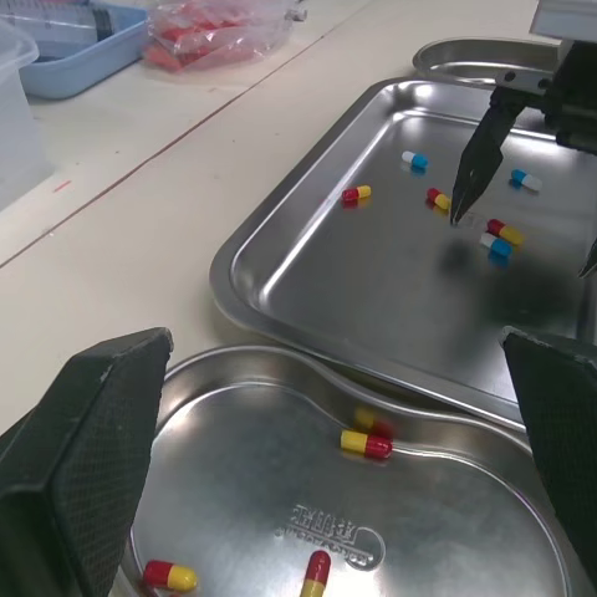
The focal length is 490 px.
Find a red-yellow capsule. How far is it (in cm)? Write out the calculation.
Position in the image: (372, 447)
Edges: (341, 439), (391, 451)
Size in the image = √((391 − 341)² + (451 − 439)²) = 51 px
Real size ≈ 2.0 cm
Distance = focal length × real size / size in the image = 490 × 2.0 / 51 = 19.2 cm
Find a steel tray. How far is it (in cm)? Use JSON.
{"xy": [391, 292], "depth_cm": 26.4}
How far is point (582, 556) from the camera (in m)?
0.072
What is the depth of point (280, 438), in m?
0.205
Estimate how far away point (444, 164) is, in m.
0.350
